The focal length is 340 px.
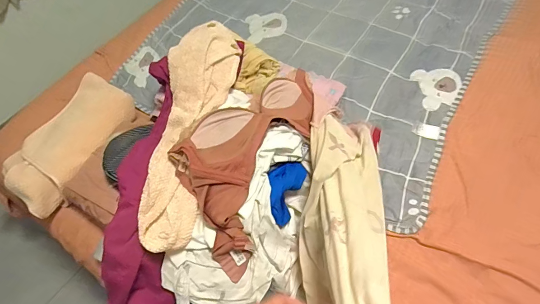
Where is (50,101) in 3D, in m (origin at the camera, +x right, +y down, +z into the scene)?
(-0.677, -0.157, 1.054)

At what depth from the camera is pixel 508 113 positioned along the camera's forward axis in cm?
96.0

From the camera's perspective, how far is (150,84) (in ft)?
3.56

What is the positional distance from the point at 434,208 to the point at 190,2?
104.3 centimetres

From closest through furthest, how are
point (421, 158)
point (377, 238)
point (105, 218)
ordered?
point (377, 238)
point (105, 218)
point (421, 158)

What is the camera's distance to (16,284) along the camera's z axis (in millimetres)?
1341

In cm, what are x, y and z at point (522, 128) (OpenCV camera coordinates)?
(69.0, -6.4, 93.4)

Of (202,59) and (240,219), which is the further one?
(202,59)

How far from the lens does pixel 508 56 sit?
1.06m

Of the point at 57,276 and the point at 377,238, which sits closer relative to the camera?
the point at 377,238

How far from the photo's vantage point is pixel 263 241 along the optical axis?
65.7 centimetres

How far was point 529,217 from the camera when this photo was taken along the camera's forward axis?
2.705 feet

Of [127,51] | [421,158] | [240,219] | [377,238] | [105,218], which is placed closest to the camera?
[377,238]

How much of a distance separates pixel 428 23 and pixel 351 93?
42.0cm

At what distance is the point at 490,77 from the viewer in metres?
1.02

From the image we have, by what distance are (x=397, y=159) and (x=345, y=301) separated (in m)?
0.54

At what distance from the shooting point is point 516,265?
76.8 centimetres

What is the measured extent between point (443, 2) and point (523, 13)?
27.1 centimetres

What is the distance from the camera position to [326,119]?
731 millimetres

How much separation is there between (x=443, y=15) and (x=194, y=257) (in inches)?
44.23

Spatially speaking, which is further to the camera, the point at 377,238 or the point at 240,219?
the point at 240,219

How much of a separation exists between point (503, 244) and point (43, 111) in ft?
4.29

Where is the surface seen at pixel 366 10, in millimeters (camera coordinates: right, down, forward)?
(344, -503, 1213)
